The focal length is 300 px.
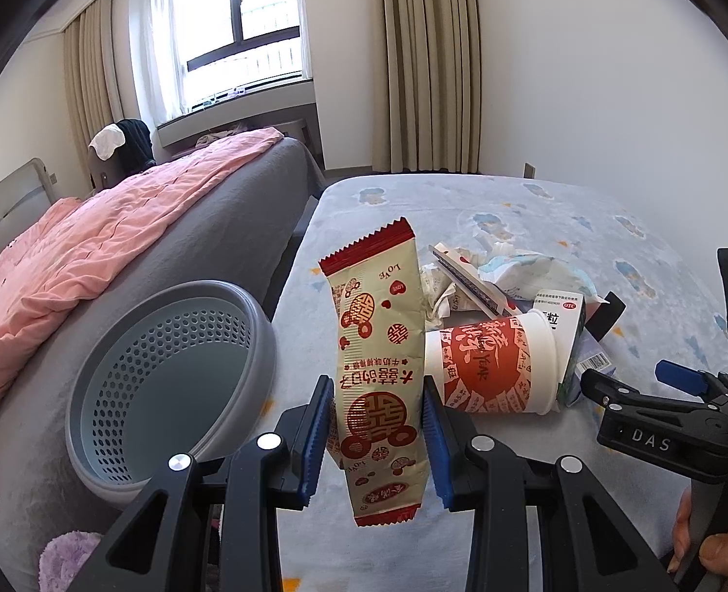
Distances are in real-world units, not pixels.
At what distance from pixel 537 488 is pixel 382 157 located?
2019mm

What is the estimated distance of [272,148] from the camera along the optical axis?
0.911 m

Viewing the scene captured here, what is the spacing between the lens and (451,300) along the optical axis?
246 mm

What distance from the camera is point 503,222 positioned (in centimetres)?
40.7

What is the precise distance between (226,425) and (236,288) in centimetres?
16.0

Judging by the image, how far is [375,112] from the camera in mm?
1639

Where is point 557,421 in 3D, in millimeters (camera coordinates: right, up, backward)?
(142, -90, -172)

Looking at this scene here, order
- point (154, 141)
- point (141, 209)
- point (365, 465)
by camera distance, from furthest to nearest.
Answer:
point (154, 141)
point (141, 209)
point (365, 465)

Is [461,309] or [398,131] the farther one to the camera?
[398,131]

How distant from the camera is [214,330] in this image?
1.152ft

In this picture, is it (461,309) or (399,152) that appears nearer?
(461,309)

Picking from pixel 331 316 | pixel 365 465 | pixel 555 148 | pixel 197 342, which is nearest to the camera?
pixel 365 465

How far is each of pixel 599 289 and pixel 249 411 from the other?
38.4 centimetres

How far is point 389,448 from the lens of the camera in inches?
4.09

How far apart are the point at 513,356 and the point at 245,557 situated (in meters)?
0.160

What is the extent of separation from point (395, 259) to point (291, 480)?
0.077 m

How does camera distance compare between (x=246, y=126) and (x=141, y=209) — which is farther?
(x=246, y=126)

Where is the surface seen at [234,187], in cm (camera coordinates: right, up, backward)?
(-31.4, 26.8, -64.9)

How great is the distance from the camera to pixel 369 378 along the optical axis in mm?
99

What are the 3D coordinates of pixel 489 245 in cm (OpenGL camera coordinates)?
(15.9, 6.7, -35.8)

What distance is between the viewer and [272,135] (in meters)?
0.976

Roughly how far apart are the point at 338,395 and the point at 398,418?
0.023 m

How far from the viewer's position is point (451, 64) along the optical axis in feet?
4.473
